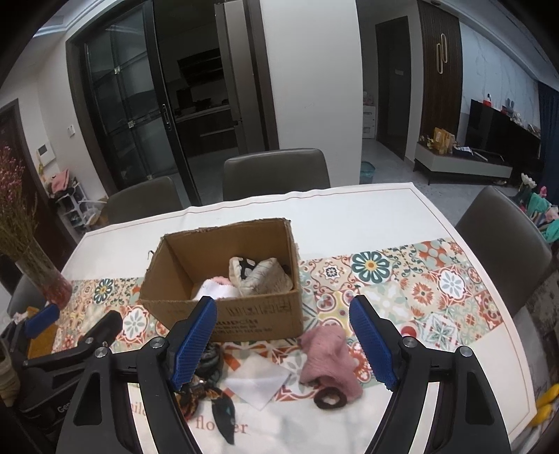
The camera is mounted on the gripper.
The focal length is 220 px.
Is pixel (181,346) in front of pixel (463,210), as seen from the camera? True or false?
true
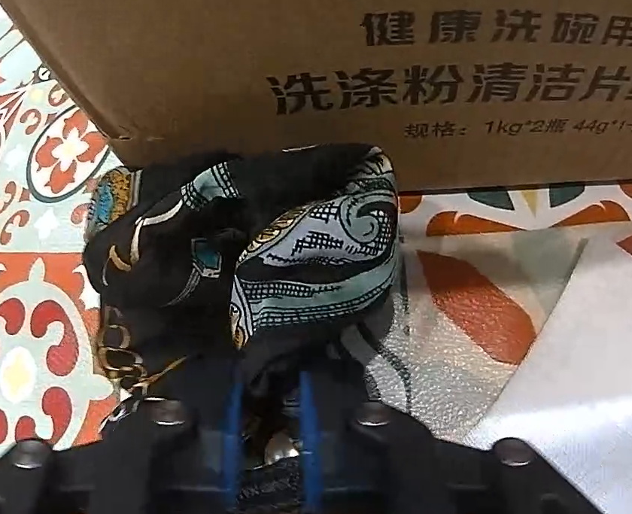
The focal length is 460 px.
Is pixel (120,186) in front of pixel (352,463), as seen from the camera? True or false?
false
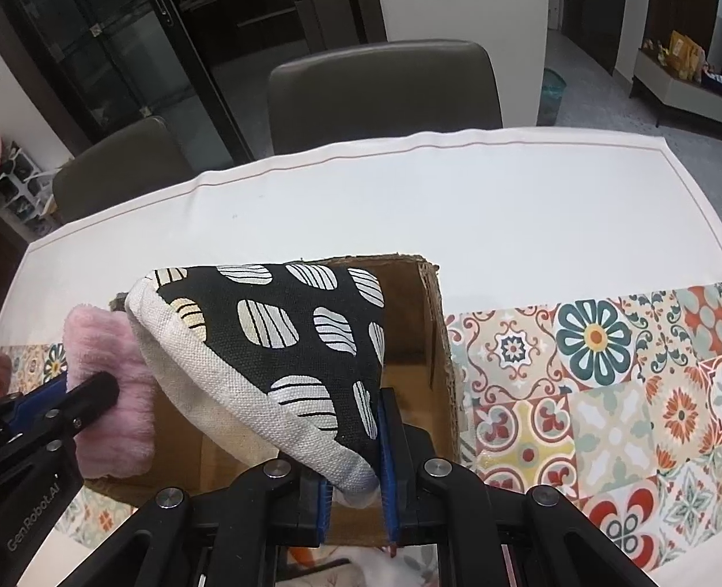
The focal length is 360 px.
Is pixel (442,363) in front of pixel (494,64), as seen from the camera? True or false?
true
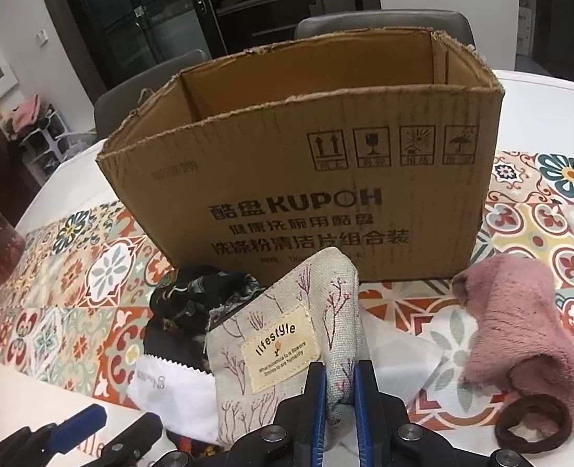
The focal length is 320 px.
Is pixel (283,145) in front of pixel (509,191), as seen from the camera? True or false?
true
